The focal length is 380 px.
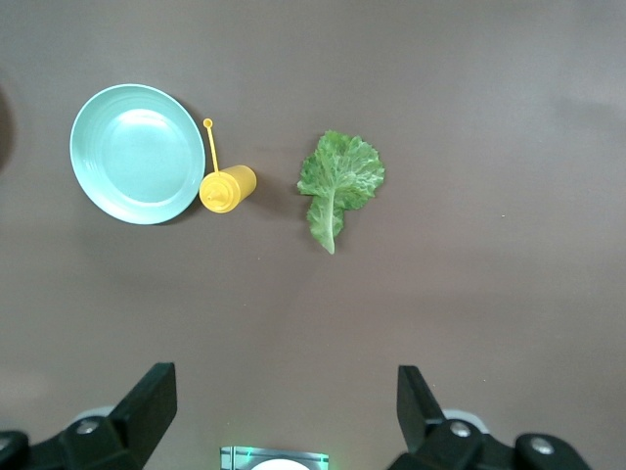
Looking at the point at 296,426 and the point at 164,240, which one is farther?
the point at 296,426

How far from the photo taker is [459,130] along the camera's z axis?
0.545m

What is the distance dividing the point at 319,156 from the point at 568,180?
0.371m

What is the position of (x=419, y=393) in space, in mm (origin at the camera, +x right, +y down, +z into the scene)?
(34, 52, 124)

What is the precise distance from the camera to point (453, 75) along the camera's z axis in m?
0.528

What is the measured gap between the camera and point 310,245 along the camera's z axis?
59.2cm

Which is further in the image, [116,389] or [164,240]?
[116,389]

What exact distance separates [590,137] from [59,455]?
2.200ft

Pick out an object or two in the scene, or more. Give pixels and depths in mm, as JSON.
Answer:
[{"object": "mint-green plate", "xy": [138, 153], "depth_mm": 563}, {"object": "yellow squeeze bottle", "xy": [227, 189], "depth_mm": 425}, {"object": "green lettuce leaf", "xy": [337, 187], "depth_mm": 549}]

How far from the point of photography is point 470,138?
1.793 feet

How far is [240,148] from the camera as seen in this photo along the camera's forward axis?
0.562 metres

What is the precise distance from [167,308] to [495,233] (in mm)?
537

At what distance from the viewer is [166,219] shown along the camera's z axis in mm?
564

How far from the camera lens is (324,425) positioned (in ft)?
2.187

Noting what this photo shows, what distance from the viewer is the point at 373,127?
1.800ft

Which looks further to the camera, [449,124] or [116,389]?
[116,389]

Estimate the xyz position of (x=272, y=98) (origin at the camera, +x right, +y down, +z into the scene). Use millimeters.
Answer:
(-62, -199, 544)

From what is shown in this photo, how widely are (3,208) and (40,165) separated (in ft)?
0.319
